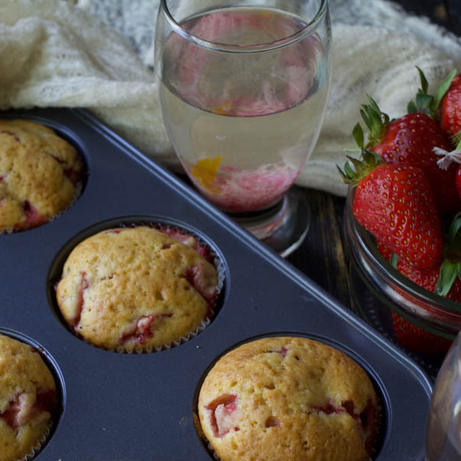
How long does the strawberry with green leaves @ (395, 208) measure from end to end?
Roughly 5.1 cm.

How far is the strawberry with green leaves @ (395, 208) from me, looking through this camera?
The depth is 47.6 cm.

